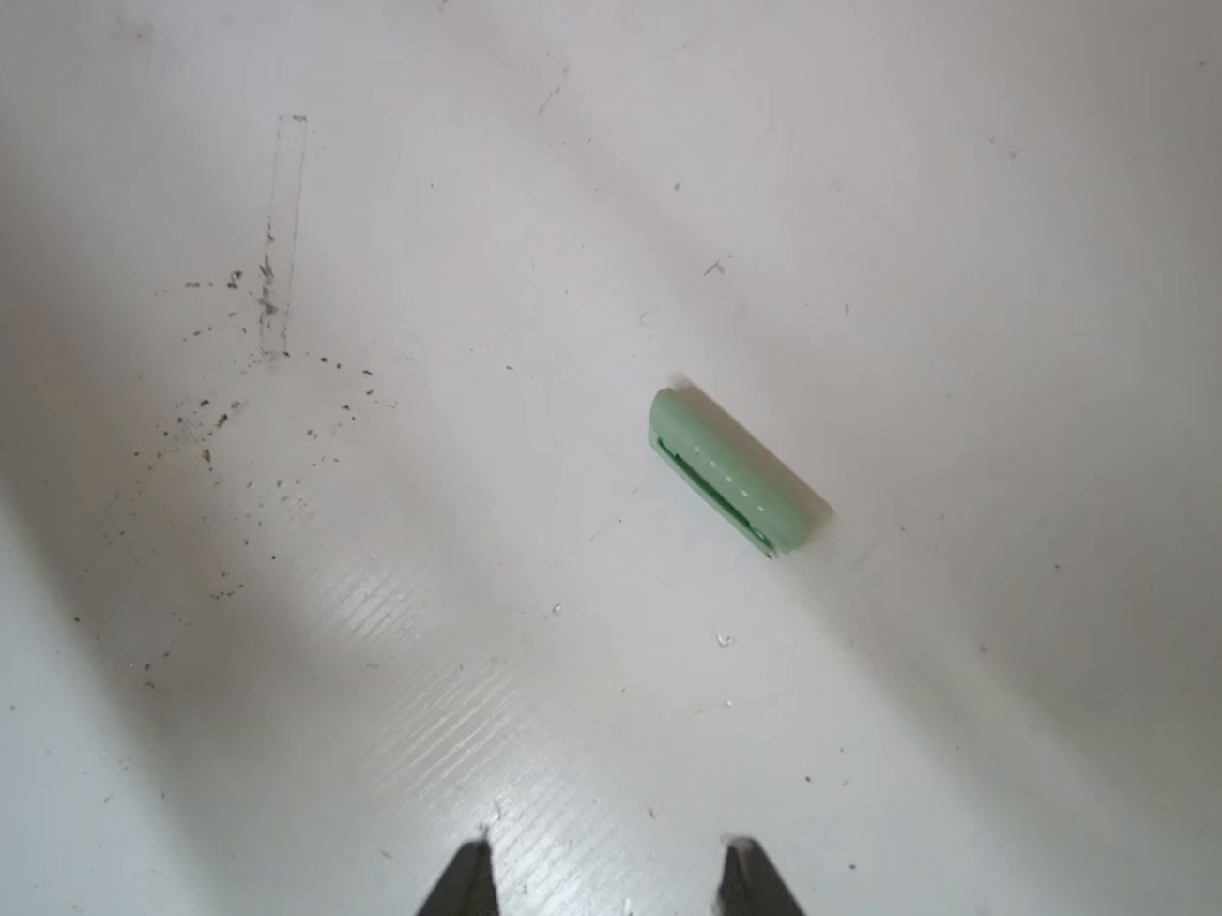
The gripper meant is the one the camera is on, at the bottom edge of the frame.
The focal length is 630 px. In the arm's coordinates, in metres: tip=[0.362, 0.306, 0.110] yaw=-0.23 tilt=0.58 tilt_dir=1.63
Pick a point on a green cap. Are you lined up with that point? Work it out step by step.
Green cap: at (741, 469)
Going straight down, the gripper lands at: (658, 722)
Gap right in the picture ≈ 0.026 m
Gap up in the picture ≈ 0.071 m
Picture right, in the arm's axes = (cos(yaw), sin(yaw)) = (cos(-0.23), sin(-0.23)) = (0.974, -0.228)
Picture up, in the arm's axes = (-sin(yaw), cos(yaw)) = (0.228, 0.974)
Move = gap right × picture right + gap up × picture up = 0.026 × (0.974, -0.228) + 0.071 × (0.228, 0.974) = (0.042, 0.063) m
Target = tip + move = (0.362, 0.306) + (0.042, 0.063) = (0.404, 0.369) m
Distance to move = √(0.042² + 0.063²) = 0.076 m
Lined up (within 0.02 m)? 0.076 ≥ 0.02, so no
